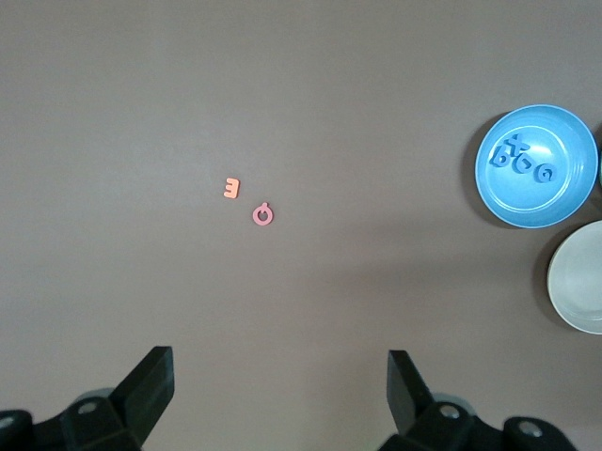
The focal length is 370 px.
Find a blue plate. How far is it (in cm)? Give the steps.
Position in the image: (536, 168)
Edges: (491, 211), (581, 121)
Apparent size = √((581 - 491)² + (211 - 121)²) = 127 px
Real size ≈ 19.6 cm
Distance from the camera = focal length · real size / apparent size = 370 · 19.6 / 127 = 57.1 cm
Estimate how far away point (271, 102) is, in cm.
60.1
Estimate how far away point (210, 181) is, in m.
0.616
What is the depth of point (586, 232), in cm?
60.7
